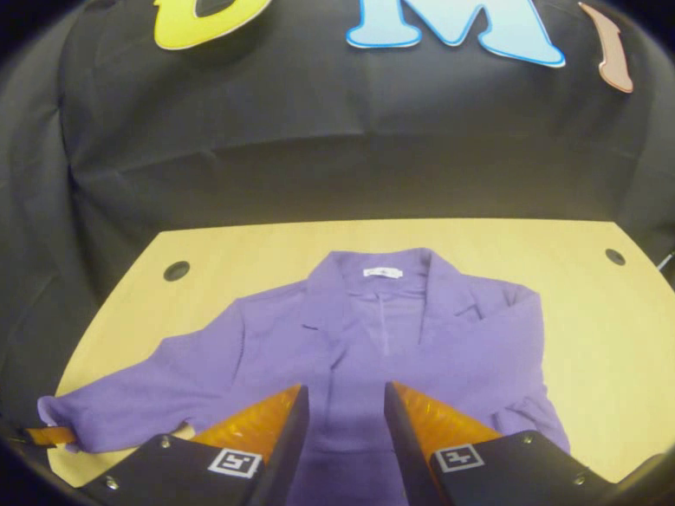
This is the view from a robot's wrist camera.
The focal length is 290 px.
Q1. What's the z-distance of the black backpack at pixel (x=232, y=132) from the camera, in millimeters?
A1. Not in frame.

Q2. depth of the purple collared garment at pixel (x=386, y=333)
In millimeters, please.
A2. 314 mm.

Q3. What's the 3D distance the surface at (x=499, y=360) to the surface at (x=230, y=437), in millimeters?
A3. 262 mm.

